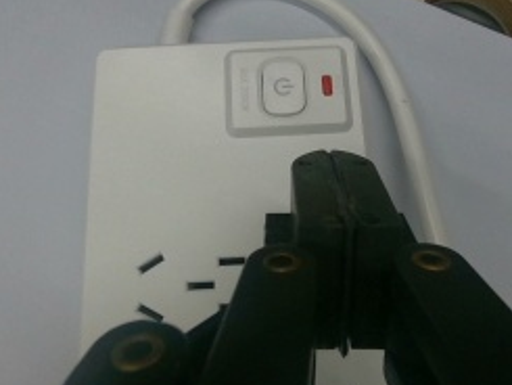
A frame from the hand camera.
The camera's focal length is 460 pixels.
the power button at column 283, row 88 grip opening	1.4 centimetres
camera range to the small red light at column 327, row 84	14.3 centimetres
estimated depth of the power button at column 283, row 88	14.3 centimetres
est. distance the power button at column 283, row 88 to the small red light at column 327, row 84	1.4 centimetres
